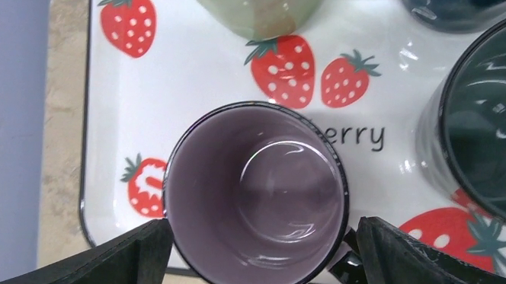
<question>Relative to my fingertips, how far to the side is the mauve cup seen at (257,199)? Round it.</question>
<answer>It comes to 1 cm to the left.</answer>
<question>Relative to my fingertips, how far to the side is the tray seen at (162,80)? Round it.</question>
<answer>It comes to 9 cm to the left.</answer>
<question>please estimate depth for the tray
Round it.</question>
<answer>26 cm.</answer>
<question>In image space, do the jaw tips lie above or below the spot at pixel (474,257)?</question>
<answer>In the image, the jaw tips are above the spot at pixel (474,257).</answer>
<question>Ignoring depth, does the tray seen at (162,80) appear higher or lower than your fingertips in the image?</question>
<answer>In the image, the tray seen at (162,80) appears higher than the fingertips.</answer>
